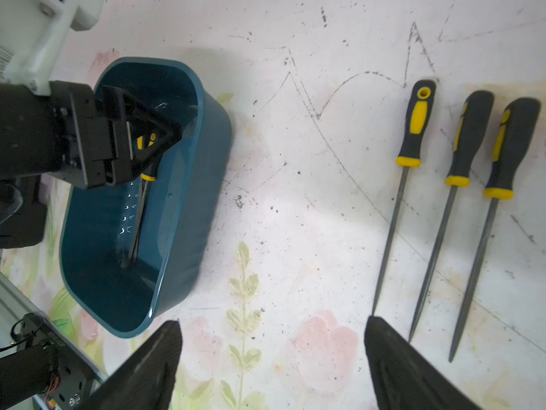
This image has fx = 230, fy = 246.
Prompt: Camera distance of the surface at (168, 56)? A rough figure will do. Tell me briefly.
Response: Depth: 299 millimetres.

Prompt: What's the z-distance of the surface at (186, 299) from the camera? A rough figure will do. Tell me briefly.
Response: Looks like 270 millimetres.

Prompt: Estimate the distance between the camera and the surface at (269, 176). A rough figure will do. Answer in a sentence.
Response: Its depth is about 234 millimetres.

Prompt: Checking: how far is the surface at (255, 23) from my camera right now? A rough figure will do. Tell me briefly.
Response: Looks like 248 millimetres.

Prompt: how much farther is the surface at (242, 287) compared to the surface at (522, 328)
A rough figure will do. Answer in a sentence.
Response: It's 85 millimetres deeper.

